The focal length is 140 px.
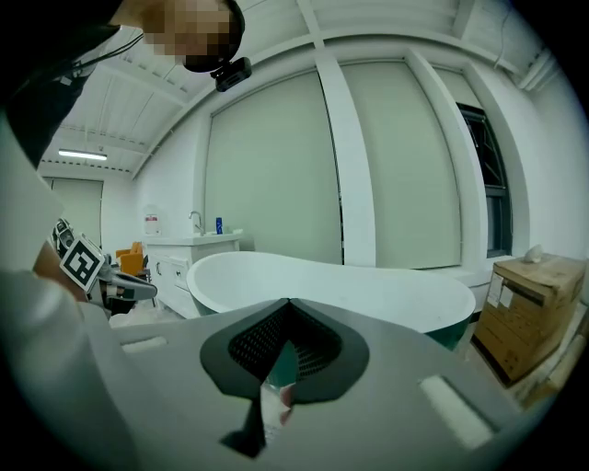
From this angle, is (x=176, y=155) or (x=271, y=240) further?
(x=176, y=155)

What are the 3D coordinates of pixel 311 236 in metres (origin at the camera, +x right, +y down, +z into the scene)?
(0.145, 0.031, 1.152)

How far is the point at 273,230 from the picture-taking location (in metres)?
1.276

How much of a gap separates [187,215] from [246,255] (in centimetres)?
126.9

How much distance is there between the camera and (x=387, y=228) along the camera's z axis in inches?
35.44

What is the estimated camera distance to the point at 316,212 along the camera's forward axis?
3.700ft

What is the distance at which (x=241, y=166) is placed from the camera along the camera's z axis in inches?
53.49

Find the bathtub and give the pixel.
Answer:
(340, 286)

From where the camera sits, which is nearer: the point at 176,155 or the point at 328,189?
the point at 328,189

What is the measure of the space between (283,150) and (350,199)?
77.7 cm

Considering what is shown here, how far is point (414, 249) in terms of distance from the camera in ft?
2.690

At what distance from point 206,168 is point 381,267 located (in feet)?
7.232

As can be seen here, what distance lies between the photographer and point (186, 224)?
152.6 centimetres

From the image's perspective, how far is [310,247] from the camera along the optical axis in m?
1.158

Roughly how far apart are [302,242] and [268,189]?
59.4cm

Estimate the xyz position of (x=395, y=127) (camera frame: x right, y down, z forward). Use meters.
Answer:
(0.837, -0.877, 0.834)

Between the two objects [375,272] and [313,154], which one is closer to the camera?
[375,272]

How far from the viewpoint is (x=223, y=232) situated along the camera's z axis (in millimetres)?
1161
